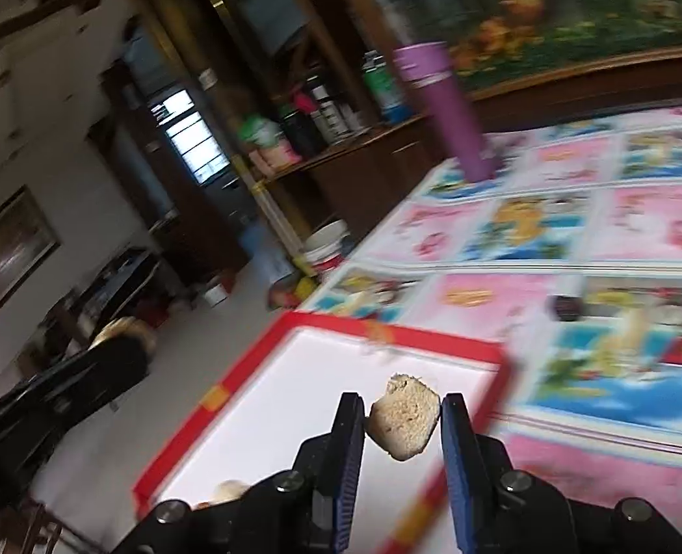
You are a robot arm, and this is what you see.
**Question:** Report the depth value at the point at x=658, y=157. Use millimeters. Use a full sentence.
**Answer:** From where the picture was taken, the point at x=658, y=157 is about 345 mm away.

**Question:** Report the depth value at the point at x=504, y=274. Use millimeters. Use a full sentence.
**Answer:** From where the picture was taken, the point at x=504, y=274 is about 342 mm away.

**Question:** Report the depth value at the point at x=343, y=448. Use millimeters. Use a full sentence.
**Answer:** From where the picture was taken, the point at x=343, y=448 is about 90 mm away.

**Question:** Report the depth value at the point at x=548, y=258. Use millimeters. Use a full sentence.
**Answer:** From where the picture was taken, the point at x=548, y=258 is about 323 mm away.

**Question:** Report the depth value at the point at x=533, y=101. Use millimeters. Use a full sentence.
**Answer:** From where the picture was taken, the point at x=533, y=101 is about 1110 mm away.

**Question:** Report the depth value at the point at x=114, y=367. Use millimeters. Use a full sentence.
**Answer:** From where the picture was taken, the point at x=114, y=367 is about 117 mm away.

